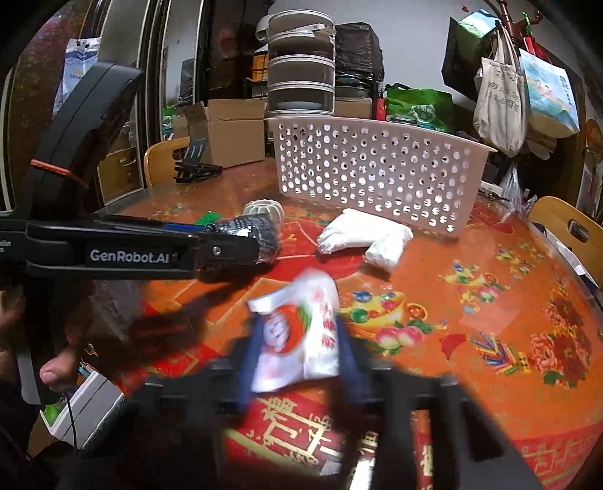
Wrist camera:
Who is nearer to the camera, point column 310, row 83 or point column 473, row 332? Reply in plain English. Going with point column 473, row 332.
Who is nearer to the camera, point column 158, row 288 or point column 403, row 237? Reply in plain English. Going with point column 158, row 288.
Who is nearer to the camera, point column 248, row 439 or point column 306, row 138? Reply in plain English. Going with point column 248, row 439.
